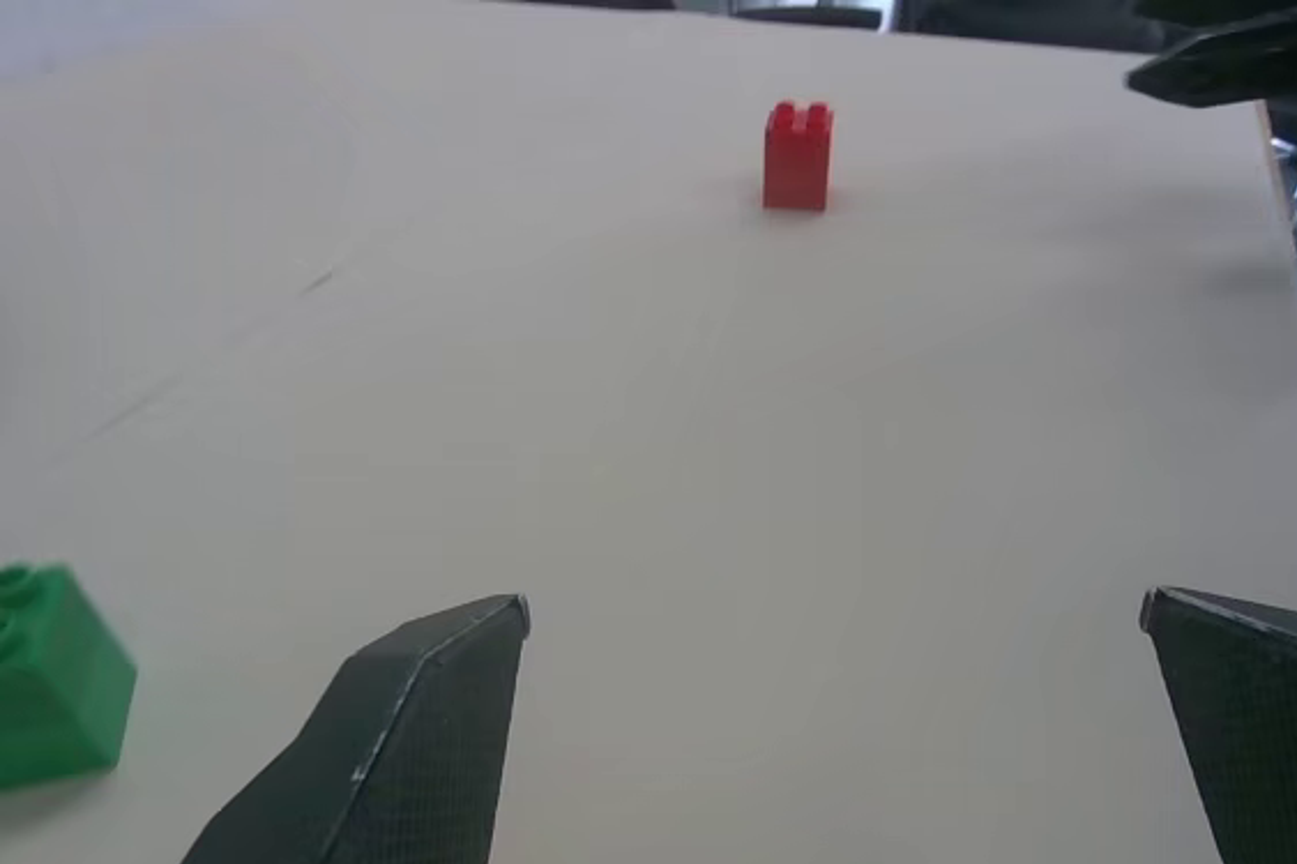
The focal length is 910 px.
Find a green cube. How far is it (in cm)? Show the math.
Location: (63, 667)
Endpoints: (67, 570), (67, 772)
Apparent size = 772 - 570 = 202 px
Actual size ≈ 4.4 cm
Distance from the camera = focal length · actual size / apparent size = 910 · 4.4 / 202 = 19.8 cm
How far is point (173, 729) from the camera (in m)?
0.203
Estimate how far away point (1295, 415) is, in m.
0.296
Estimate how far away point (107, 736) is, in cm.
19.6
